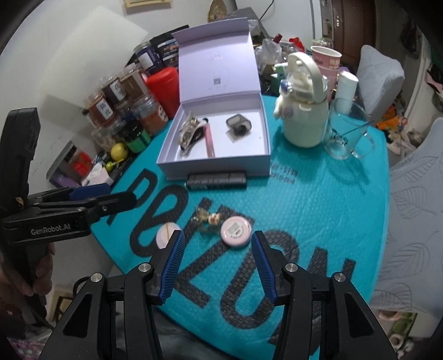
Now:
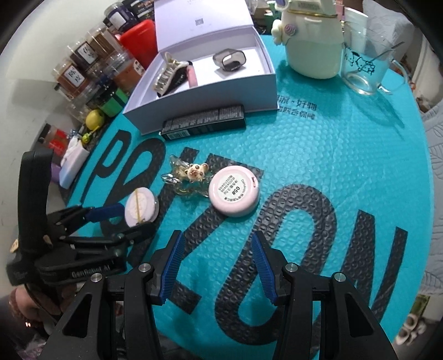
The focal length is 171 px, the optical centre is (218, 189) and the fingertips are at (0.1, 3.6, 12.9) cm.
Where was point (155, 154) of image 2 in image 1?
[179, 198]
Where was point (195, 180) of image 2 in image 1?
[212, 224]
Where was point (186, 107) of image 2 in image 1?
[205, 167]
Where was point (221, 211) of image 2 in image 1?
[227, 243]
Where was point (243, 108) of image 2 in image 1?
[246, 173]
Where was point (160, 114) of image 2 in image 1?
[185, 169]
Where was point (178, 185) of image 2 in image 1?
[198, 224]
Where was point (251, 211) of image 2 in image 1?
[246, 245]
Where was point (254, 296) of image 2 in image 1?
[246, 296]
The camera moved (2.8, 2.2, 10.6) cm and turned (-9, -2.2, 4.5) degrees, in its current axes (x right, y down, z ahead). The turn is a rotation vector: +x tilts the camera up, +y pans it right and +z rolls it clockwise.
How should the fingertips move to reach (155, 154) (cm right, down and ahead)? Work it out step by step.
Same point in image 1: (179, 198)
Lens distortion: too large to triangulate
Estimated depth ≈ 23.5 cm
Right of the camera ≈ -9.2 cm
Down from the camera ≈ -5.1 cm
Offset = (right, down, depth) - fingertips = (-9.2, -5.1, 23.5) - (0.1, 3.6, 12.9) = (-9.3, -8.7, 10.6) cm
Would closing now pinch that exact spot? no
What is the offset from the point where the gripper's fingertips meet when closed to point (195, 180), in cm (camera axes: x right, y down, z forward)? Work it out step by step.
Same point in image 1: (212, 224)
Lens distortion: too large to triangulate
Estimated depth ≈ 16.7 cm
Right of the camera = (x - centre x) * depth / focal length = (195 - 218) * 16.7 / 171 = -2.2 cm
Down from the camera = (y - centre y) * depth / focal length = (180 - 189) * 16.7 / 171 = -0.9 cm
Offset = (right, down, depth) - fingertips = (-2.2, -0.9, 16.7) - (0.1, 3.6, 12.9) = (-2.3, -4.5, 3.8) cm
Would closing now pinch that exact spot? no
